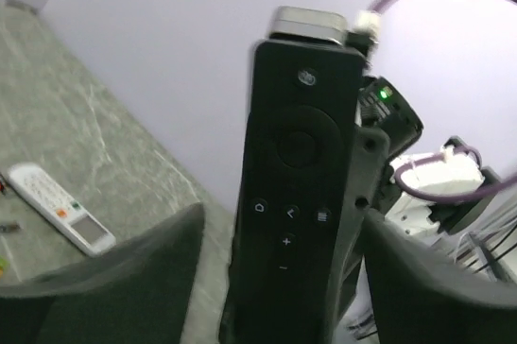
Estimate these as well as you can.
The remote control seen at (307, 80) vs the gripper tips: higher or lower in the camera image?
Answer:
higher
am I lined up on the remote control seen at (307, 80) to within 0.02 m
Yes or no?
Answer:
no
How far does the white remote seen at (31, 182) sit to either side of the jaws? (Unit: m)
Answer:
left: 0.314 m
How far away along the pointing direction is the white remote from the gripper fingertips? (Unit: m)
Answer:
0.183 m
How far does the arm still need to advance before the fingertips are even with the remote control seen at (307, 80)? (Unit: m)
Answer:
0.019 m
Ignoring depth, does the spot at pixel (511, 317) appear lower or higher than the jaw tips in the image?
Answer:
lower
